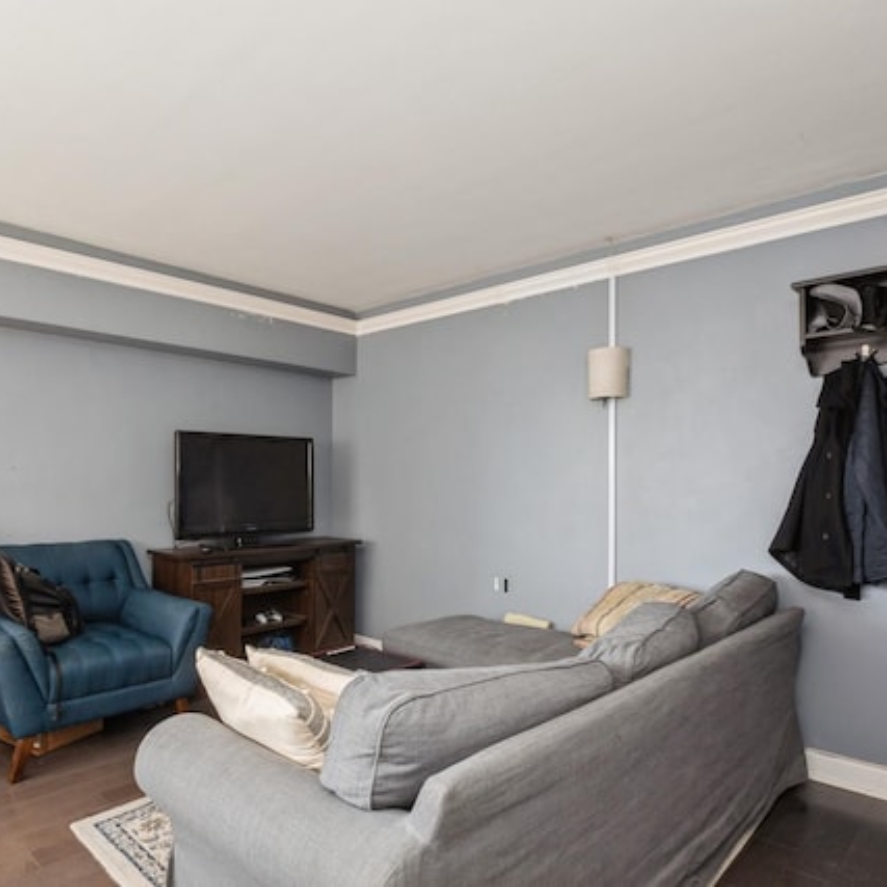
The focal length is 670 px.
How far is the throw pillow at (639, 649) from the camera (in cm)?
191.8
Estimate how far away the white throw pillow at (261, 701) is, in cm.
152.7
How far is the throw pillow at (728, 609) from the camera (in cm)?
252.9
